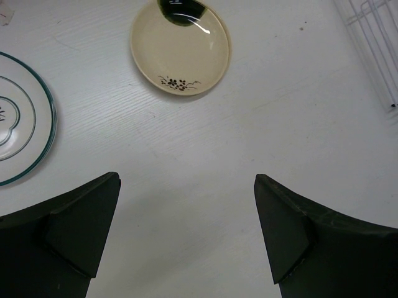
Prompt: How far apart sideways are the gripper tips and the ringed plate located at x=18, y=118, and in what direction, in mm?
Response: left by 233 mm

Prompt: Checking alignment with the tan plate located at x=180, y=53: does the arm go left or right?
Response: left

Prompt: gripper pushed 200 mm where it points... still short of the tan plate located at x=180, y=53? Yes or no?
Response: yes

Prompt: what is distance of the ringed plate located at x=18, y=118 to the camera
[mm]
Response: 327 mm

